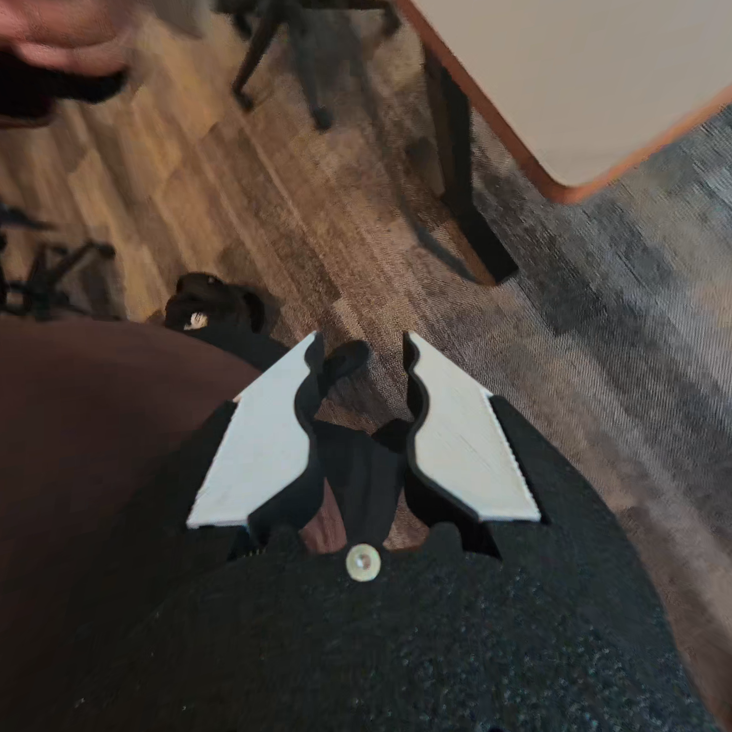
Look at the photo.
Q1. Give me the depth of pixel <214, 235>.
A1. Approx. 1354 mm

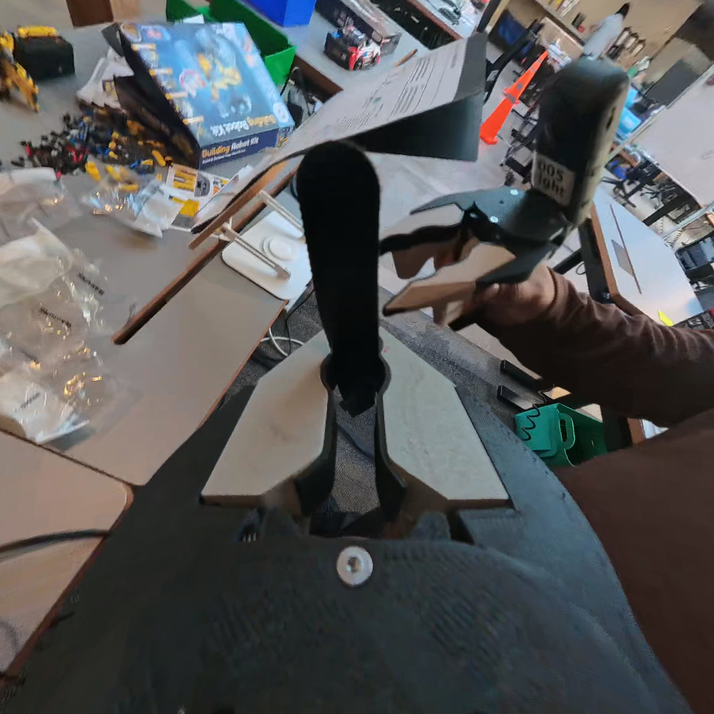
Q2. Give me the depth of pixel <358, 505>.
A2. Approx. 1148 mm

